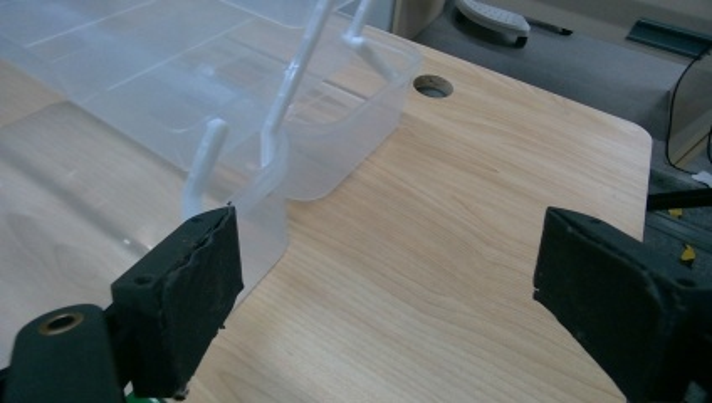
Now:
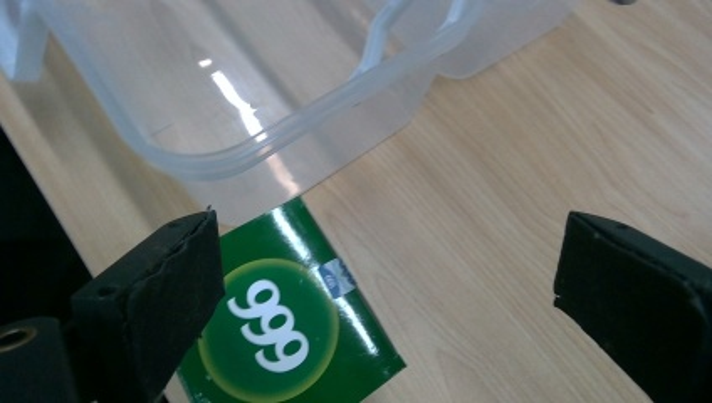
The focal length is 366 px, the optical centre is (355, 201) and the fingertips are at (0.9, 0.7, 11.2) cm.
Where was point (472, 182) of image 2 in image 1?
[359, 287]
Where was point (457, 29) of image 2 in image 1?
[275, 167]
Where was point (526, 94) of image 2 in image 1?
[387, 190]
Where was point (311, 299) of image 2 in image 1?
out of view
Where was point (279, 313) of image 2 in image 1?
out of view
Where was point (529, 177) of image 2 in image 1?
[411, 263]
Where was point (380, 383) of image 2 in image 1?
out of view
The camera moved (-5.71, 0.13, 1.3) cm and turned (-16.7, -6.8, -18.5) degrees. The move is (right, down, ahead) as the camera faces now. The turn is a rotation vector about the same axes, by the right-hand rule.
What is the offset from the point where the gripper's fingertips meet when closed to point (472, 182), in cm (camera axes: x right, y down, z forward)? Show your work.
In image 1: (359, 287)
Lens distortion: small
With the camera's turn undone = (359, 287) rotated by (16.7, 6.8, 18.5) degrees = (392, 184)
Shift in x = 392 - 472 = -80 px
Pixels from centre = 392 - 355 = 37 px
Depth = (focal length * move right - pixels from centre * move ahead) / shift = (366 * (-5.71) - 37 * 1.3) / (-80) = (-2089.86 - 48.1) / (-80) = -2137.96 / (-80) = 26.7 cm
Right of the camera = (x - centre x) * depth / focal length = (472 - 355) * 26.7 / 366 = 8.5 cm
Down from the camera = (y - centre y) * depth / focal length = (182 - 201) * 26.7 / 366 = -1.4 cm
Offset = (right, down, depth) - fingertips = (8.5, -1.4, 26.7) - (0.9, 0.7, 11.2) = (7.6, -2.1, 15.5) cm
Between the fingers? no
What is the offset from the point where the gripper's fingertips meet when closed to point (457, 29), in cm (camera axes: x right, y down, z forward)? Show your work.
In image 1: (275, 167)
Lens distortion: small
With the camera's turn undone = (275, 167) rotated by (16.7, 6.8, 18.5) degrees = (348, 38)
Shift in x = 348 - 457 = -109 px
Pixels from centre = 348 - 355 = -7 px
Depth = (focal length * move right - pixels from centre * move ahead) / shift = (366 * (-5.71) - (-7) * 1.3) / (-109) = (-2089.86 - (-9.1)) / (-109) = -2080.76 / (-109) = 19.1 cm
Right of the camera = (x - centre x) * depth / focal length = (457 - 355) * 19.1 / 366 = 5.3 cm
Down from the camera = (y - centre y) * depth / focal length = (29 - 201) * 19.1 / 366 = -9.0 cm
Offset = (right, down, depth) - fingertips = (5.3, -9.0, 19.1) - (0.9, 0.7, 11.2) = (4.4, -9.7, 7.9) cm
Between the fingers? no
